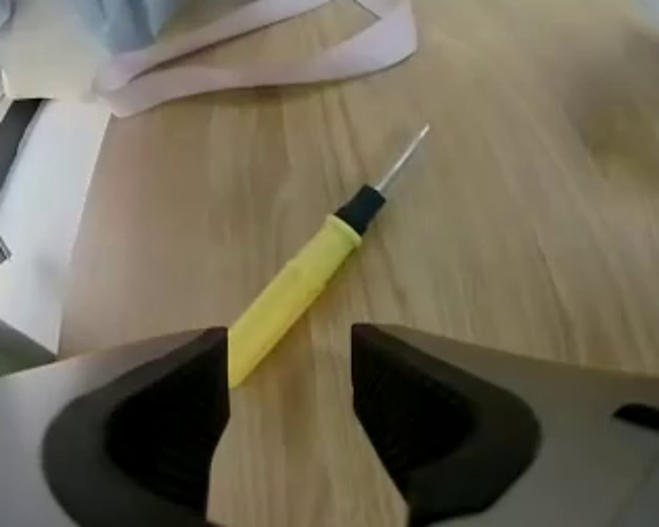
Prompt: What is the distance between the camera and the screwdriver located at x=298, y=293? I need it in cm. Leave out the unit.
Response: 14.0

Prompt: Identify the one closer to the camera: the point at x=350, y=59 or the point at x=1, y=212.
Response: point at x=350, y=59

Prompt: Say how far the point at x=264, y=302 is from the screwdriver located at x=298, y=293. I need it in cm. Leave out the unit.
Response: 1.5

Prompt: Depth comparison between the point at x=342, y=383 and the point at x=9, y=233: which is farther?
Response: point at x=9, y=233

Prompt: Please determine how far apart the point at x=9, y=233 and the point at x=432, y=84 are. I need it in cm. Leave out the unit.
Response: 52.1

